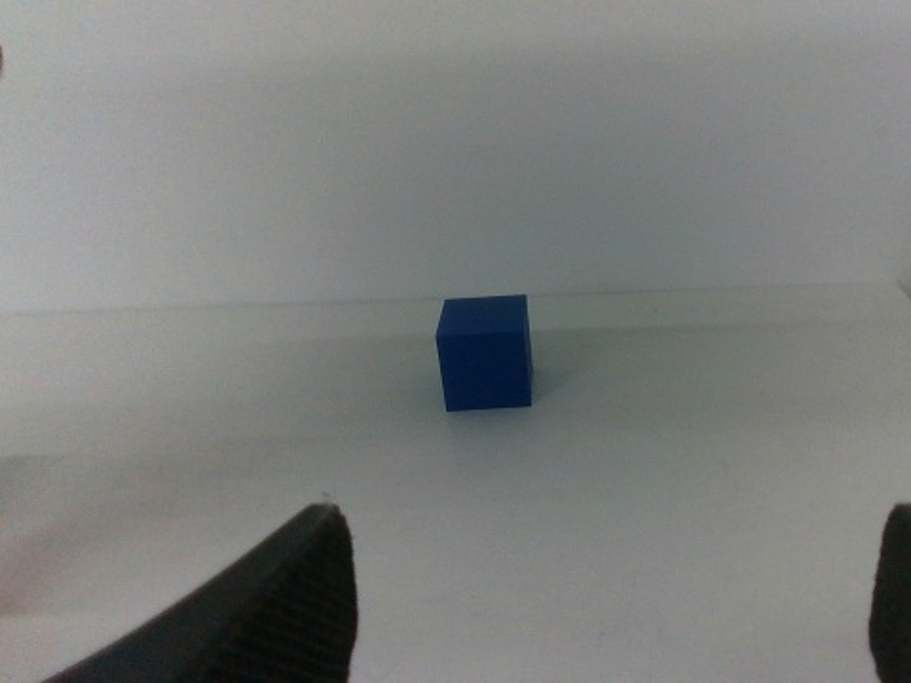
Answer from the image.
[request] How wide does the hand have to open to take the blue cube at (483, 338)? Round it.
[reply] 2 inches
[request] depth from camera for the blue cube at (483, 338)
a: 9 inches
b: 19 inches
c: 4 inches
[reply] b: 19 inches
